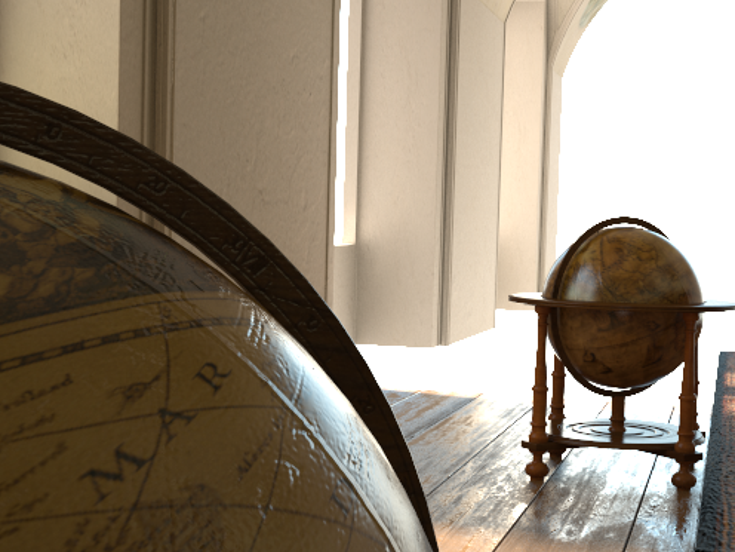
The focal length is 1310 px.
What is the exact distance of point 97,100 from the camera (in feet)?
23.7

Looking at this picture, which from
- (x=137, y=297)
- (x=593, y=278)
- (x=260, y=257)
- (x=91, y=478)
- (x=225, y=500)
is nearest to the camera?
(x=91, y=478)

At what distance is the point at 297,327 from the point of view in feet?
3.40

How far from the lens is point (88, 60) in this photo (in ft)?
23.7

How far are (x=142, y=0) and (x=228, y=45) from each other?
107cm

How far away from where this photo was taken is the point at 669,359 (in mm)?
7034

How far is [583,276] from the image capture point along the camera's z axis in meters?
7.02

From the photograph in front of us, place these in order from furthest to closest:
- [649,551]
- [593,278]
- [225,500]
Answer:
[593,278] > [649,551] > [225,500]

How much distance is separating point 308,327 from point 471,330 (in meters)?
15.7

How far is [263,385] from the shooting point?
29.6 inches

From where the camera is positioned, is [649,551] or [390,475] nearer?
[390,475]

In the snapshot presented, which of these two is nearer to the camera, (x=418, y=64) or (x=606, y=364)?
(x=606, y=364)

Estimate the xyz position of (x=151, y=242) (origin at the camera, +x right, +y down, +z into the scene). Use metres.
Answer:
(-0.13, -0.02, 0.82)

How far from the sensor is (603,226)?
7.23 metres

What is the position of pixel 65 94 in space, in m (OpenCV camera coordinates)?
(-1.64, -0.99, 7.27)

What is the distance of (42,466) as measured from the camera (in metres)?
0.60

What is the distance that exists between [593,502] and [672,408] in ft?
12.6

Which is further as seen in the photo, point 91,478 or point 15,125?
point 15,125

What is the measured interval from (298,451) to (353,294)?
560 inches

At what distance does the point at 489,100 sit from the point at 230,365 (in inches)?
658

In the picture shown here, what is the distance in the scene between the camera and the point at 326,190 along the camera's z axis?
10.5m

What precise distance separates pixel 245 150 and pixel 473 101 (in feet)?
25.5

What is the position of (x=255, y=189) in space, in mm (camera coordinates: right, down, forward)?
(-758, -587, 8980)
